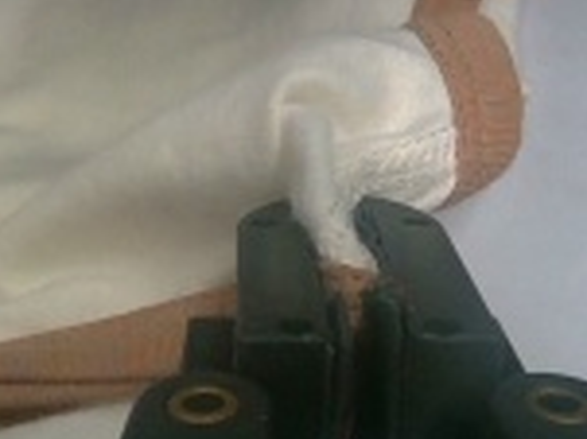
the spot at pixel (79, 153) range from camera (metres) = 0.175
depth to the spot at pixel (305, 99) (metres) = 0.128
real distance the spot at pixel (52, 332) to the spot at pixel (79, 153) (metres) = 0.043
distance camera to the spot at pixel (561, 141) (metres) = 0.170
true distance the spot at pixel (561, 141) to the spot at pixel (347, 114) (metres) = 0.060
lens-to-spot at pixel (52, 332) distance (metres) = 0.149
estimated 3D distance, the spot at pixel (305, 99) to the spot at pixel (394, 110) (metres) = 0.014
